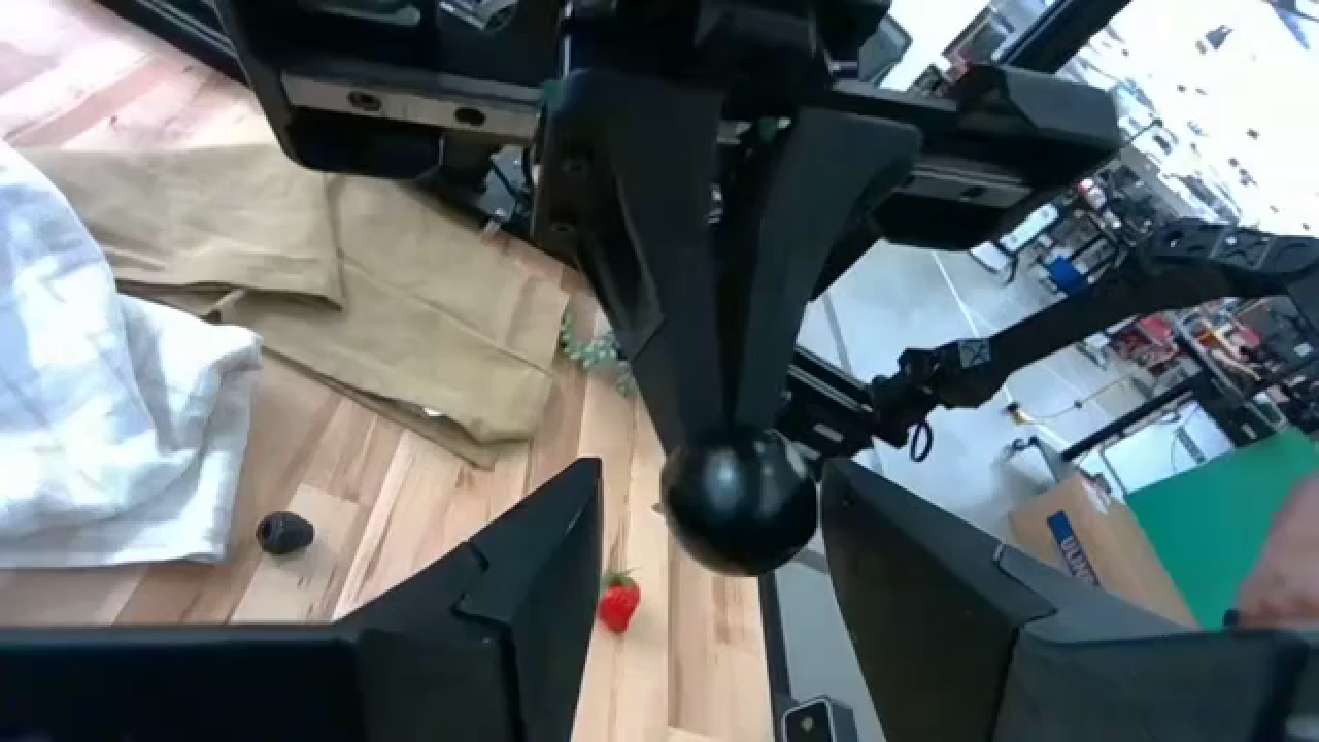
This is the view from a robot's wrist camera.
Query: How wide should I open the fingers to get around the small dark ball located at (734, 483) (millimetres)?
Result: 23 millimetres
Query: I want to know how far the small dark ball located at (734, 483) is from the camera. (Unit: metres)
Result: 0.101 metres
